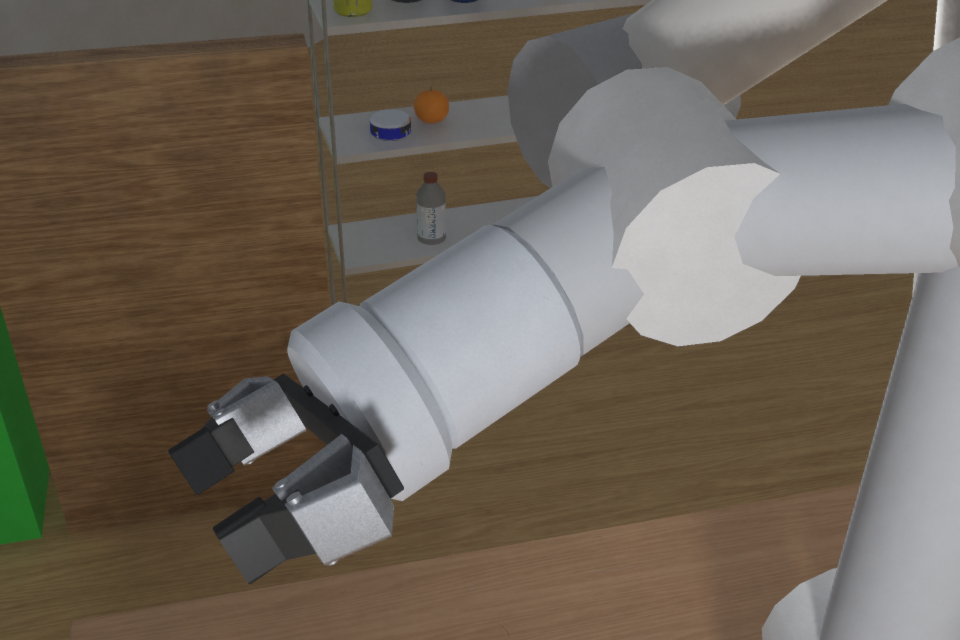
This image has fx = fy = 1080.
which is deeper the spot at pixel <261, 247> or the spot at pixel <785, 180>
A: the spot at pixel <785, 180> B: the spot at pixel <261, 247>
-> B
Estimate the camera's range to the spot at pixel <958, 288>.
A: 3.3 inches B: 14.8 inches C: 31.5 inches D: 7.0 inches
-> B
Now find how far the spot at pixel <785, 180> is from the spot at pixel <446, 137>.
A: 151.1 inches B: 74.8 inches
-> B
